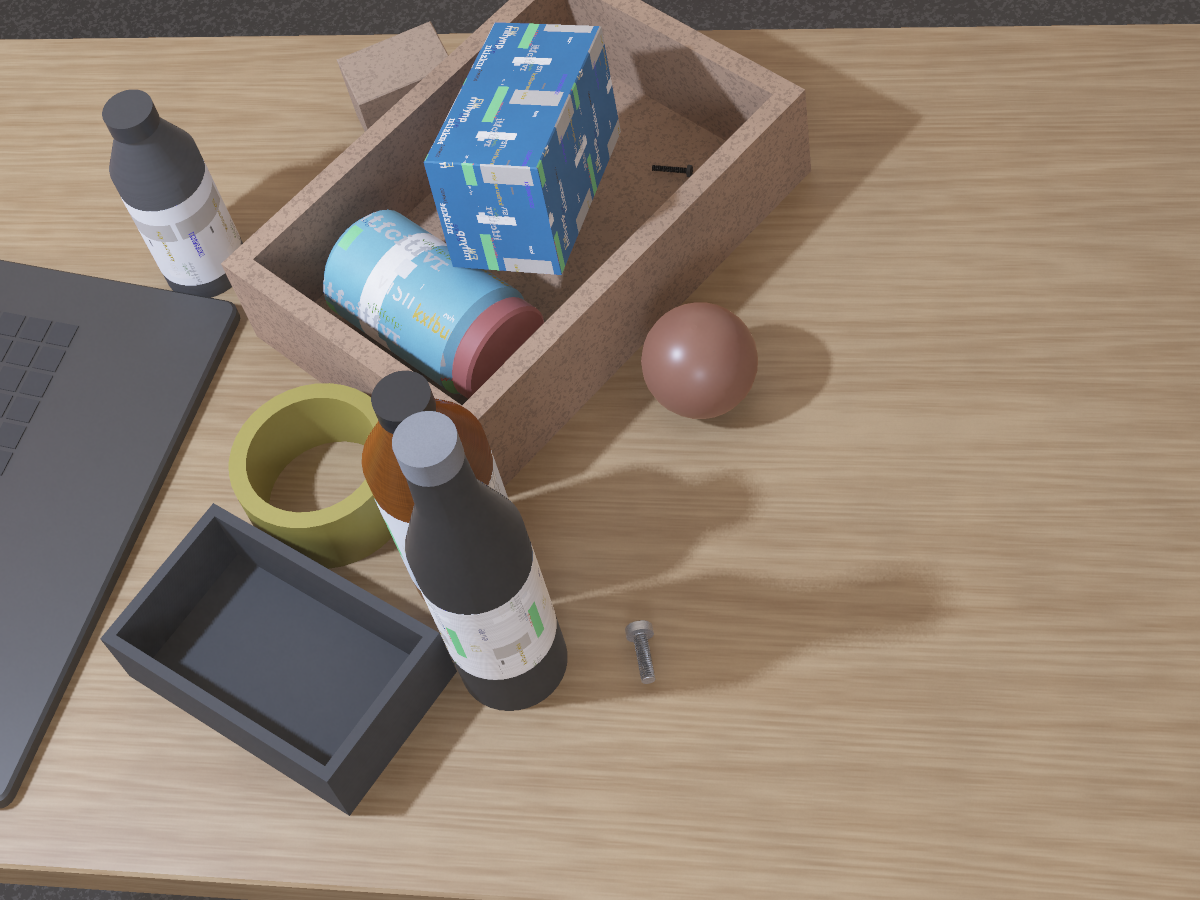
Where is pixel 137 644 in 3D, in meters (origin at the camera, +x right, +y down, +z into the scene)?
(-0.256, 0.108, 1.095)

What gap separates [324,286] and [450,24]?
1.397 m

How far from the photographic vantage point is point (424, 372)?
1.153 meters

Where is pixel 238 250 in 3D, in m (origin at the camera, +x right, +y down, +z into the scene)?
(-0.214, -0.118, 1.168)

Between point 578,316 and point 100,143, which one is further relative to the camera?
point 100,143

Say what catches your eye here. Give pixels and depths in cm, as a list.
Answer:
- bolt (674, 169): 124.1 cm

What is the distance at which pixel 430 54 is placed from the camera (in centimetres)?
125.7

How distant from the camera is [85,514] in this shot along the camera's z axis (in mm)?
1161

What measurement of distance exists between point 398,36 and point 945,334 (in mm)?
402

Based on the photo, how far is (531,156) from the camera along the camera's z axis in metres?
1.075

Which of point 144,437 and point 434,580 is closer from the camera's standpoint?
point 434,580

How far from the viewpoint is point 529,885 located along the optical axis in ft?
3.334

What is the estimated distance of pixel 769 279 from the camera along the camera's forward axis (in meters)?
1.196

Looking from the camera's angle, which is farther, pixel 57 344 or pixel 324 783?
pixel 57 344

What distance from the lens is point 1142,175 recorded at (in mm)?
1199

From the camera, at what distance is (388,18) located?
2.520 m

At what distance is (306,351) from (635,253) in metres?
0.207

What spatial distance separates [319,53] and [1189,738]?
0.729 metres
